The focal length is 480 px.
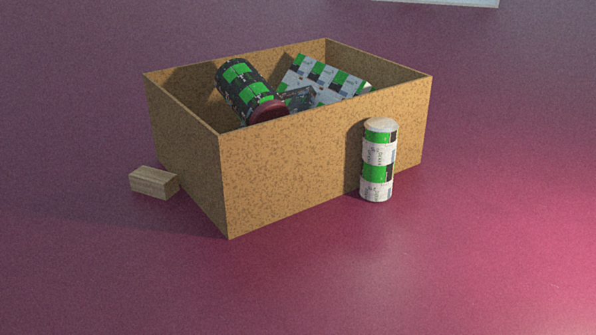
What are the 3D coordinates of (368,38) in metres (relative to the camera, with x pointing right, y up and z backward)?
(0.242, 0.440, -1.638)

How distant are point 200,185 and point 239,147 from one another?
0.131 metres

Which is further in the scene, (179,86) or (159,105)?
(179,86)

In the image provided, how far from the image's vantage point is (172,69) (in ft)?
2.817

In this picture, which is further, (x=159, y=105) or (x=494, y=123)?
(x=494, y=123)

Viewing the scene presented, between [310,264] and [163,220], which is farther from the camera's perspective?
[163,220]

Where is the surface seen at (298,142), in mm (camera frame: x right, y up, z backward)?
(0, 37, -703)

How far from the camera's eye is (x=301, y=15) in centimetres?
194.5

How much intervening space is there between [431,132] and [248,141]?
50.2cm

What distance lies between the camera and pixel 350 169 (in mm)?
793

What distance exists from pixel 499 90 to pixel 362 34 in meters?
0.616

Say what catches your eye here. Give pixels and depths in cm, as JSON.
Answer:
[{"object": "block", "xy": [153, 182], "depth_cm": 78.7}, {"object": "can", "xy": [378, 158], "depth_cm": 74.1}, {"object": "jar", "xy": [249, 93], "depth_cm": 75.8}]

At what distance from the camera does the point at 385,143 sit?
0.728m

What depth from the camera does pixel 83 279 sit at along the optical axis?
637 mm

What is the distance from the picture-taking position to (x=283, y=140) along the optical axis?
0.685 meters

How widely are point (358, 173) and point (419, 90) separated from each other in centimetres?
17.3

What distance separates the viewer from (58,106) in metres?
1.149

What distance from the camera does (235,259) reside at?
669 mm
